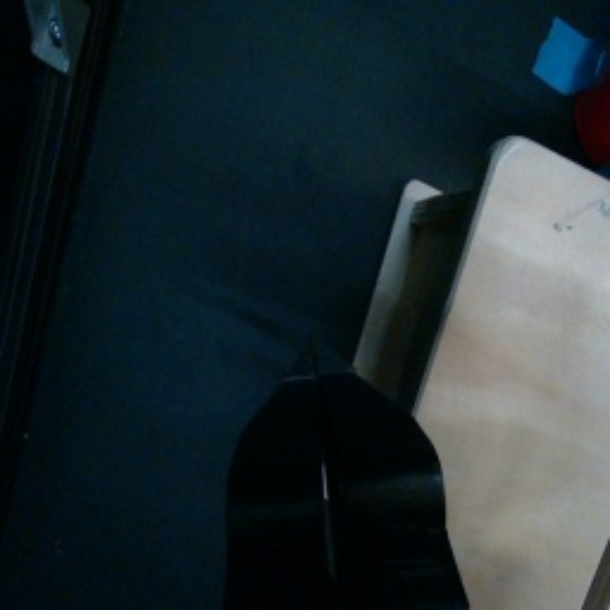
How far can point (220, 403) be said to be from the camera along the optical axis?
0.830 ft

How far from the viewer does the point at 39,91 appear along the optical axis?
216mm

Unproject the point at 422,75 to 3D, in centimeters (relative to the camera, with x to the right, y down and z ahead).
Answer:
(7.1, -10.6, 22.6)

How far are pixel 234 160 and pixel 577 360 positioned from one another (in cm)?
19.2

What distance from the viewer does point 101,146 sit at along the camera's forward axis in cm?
23.2

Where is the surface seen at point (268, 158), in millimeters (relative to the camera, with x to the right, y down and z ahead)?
(-24, -70, 232)

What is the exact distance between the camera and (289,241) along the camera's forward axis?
239 millimetres

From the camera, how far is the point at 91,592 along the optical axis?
270 mm

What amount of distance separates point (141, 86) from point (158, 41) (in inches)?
0.89

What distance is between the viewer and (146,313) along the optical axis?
244 millimetres

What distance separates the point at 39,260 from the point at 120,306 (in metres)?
0.05

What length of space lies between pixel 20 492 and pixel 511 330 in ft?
1.03

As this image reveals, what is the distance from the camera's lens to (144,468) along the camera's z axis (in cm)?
25.8

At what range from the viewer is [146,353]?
248mm

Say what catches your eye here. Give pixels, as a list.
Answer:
- pale wooden box (513, 406)
